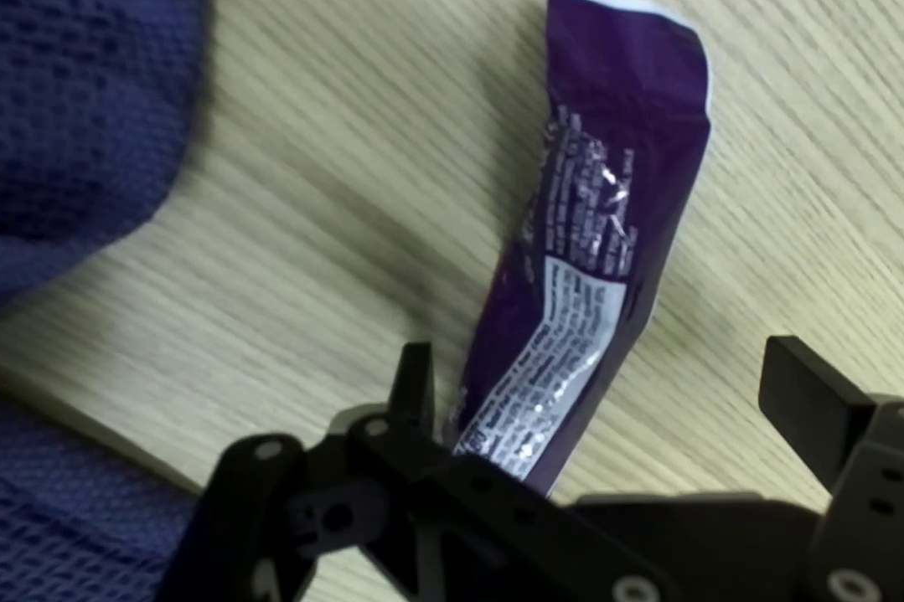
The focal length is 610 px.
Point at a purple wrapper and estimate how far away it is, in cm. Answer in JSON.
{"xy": [586, 242], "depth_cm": 13.2}
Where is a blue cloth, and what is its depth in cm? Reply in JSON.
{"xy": [59, 116], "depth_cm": 12.4}
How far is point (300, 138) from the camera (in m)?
0.142
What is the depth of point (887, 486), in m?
0.087
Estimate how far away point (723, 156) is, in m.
0.162
